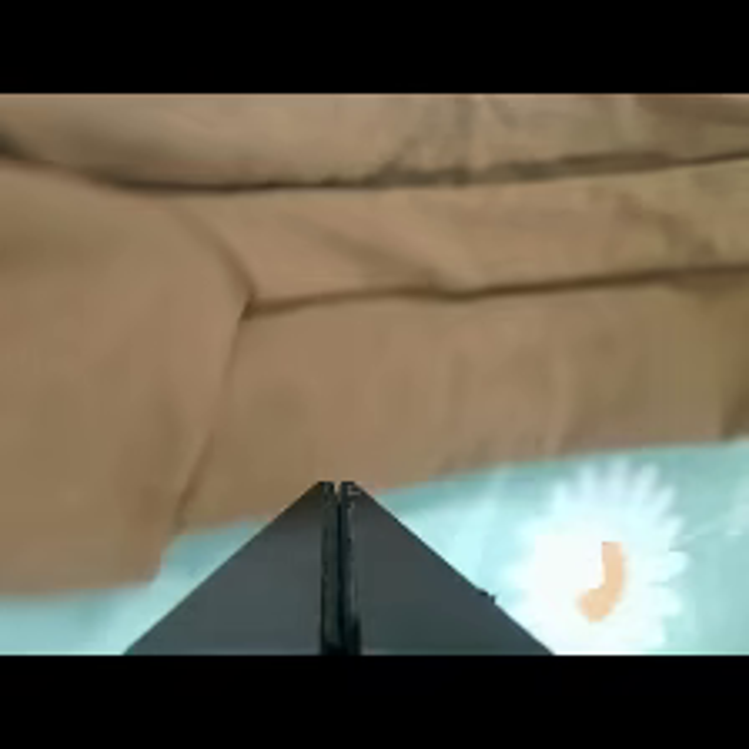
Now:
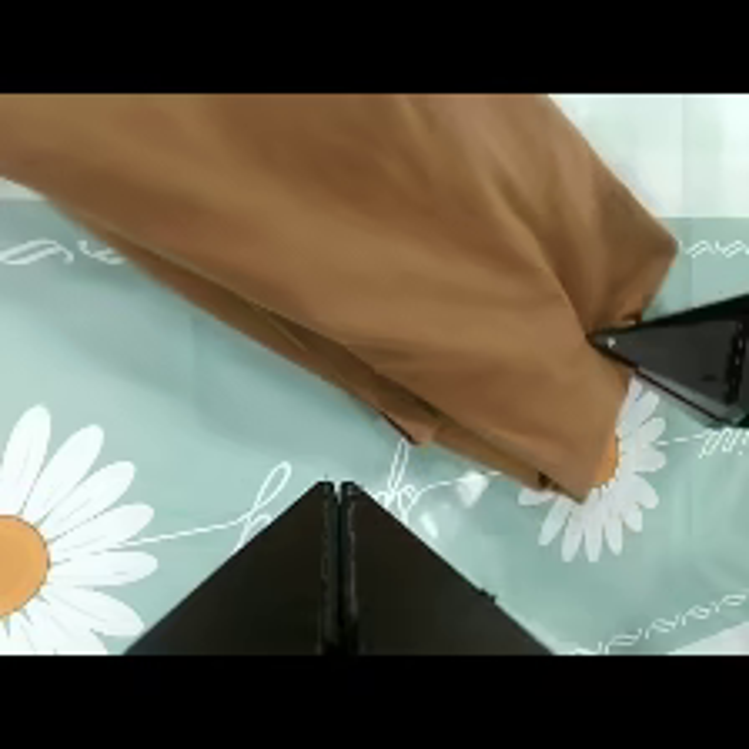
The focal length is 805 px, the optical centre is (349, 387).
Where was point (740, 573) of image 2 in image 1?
out of view
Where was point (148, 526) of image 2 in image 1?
out of view
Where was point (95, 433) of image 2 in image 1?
out of view
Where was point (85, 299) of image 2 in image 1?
out of view
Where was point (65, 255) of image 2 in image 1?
out of view
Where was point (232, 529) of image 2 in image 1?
out of view
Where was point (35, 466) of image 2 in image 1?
out of view
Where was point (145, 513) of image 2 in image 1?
out of view
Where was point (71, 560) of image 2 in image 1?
out of view
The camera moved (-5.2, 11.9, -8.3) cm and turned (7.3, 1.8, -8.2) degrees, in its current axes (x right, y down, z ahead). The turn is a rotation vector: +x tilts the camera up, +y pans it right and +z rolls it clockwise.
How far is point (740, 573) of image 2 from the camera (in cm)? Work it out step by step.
Match in image 1: out of view, so can't triangulate
Estimated depth ~ 52.4 cm
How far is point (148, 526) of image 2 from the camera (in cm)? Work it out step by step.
Match in image 1: out of view, so can't triangulate
Estimated depth ~ 32.1 cm
